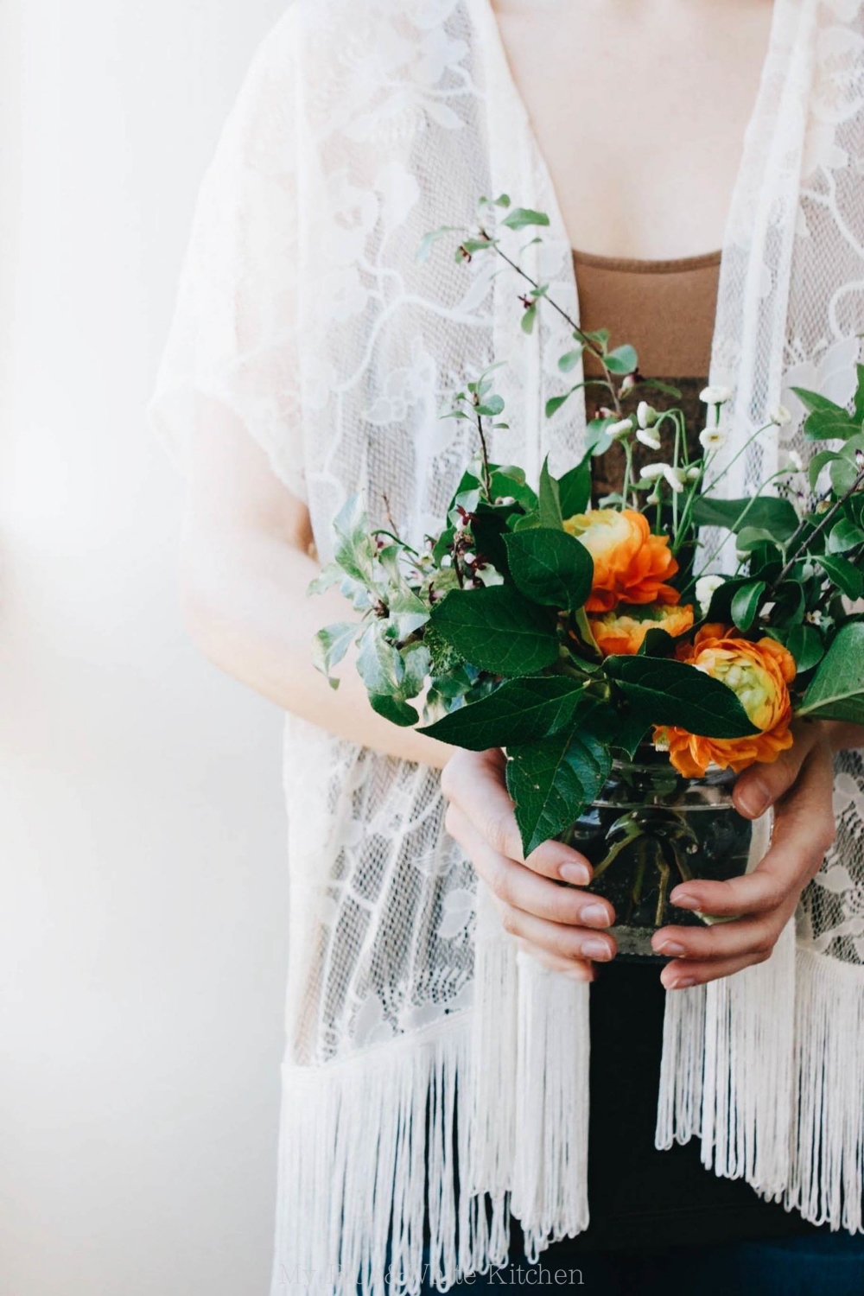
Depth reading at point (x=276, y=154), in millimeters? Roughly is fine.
1125

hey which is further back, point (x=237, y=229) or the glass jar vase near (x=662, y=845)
point (x=237, y=229)

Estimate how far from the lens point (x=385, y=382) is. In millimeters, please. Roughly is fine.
1104

